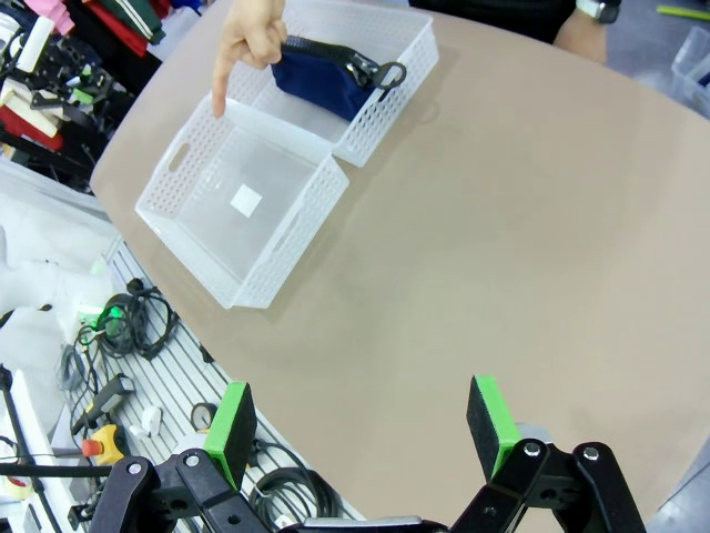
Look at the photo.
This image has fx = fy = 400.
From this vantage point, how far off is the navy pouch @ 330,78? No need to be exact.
0.47 m from the camera.
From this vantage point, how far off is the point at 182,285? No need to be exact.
0.58 m from the camera.
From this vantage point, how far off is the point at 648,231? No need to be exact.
0.33 m from the camera.
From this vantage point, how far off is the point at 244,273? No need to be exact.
0.53 m from the camera.
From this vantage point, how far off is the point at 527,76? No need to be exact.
0.43 m from the camera.
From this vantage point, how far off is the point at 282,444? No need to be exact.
0.59 m from the camera.
